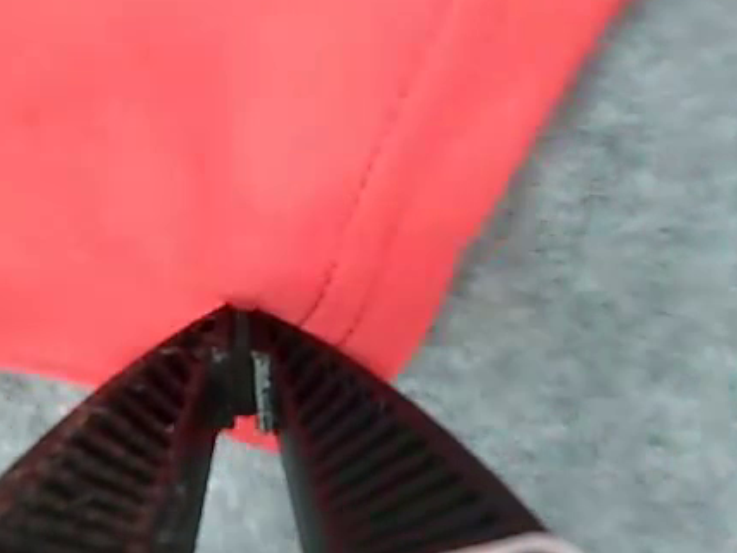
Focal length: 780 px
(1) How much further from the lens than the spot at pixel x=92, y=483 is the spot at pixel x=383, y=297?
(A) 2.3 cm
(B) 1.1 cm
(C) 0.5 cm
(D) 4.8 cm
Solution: (D) 4.8 cm
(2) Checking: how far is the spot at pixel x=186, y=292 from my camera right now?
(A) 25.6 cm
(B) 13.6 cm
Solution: (B) 13.6 cm
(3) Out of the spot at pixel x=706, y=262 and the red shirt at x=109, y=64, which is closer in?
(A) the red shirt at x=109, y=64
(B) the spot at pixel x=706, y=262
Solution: (A) the red shirt at x=109, y=64
